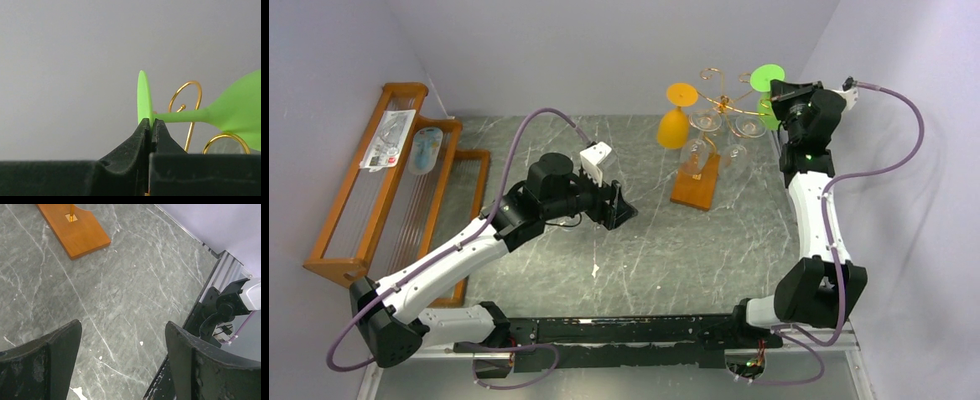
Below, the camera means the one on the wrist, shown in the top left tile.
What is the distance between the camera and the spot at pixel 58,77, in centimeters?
50.3cm

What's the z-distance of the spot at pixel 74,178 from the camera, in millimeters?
34mm

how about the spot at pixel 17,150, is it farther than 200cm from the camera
no

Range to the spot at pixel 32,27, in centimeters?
43.2cm

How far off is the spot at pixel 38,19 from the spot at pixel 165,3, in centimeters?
23.5cm

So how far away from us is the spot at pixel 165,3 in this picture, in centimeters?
37.3cm

